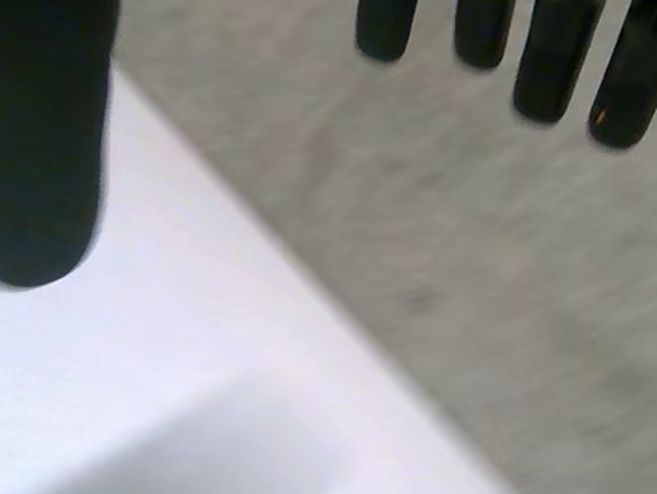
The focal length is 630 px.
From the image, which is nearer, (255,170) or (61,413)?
(61,413)

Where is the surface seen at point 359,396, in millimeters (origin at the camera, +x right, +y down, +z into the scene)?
(29, 134, 571)

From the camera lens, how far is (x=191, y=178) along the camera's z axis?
0.672m

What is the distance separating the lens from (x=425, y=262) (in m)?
0.630

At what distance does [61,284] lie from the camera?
1.383 ft

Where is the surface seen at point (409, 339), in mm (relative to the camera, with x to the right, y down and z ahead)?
(83, 94, 645)

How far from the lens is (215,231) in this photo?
0.620m

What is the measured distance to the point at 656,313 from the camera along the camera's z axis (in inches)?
21.44

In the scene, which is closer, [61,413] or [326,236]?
[61,413]

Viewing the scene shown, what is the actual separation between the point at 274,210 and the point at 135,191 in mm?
166

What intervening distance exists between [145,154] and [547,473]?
50.3 cm

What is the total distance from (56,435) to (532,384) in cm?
42.6

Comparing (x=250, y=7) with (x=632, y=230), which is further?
(x=250, y=7)

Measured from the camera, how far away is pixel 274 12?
2.198ft

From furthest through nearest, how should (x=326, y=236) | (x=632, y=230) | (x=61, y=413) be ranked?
(x=326, y=236) > (x=632, y=230) > (x=61, y=413)

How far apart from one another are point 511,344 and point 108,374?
1.229 ft

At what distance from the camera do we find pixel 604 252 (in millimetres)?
558

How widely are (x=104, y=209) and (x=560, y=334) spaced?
416 mm

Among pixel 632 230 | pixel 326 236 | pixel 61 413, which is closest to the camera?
pixel 61 413

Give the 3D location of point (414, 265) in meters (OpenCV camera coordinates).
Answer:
(0.087, 0.018, 0.635)

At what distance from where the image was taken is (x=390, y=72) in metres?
0.625

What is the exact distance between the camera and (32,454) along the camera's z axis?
32.0 centimetres

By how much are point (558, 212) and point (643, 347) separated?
14.4cm
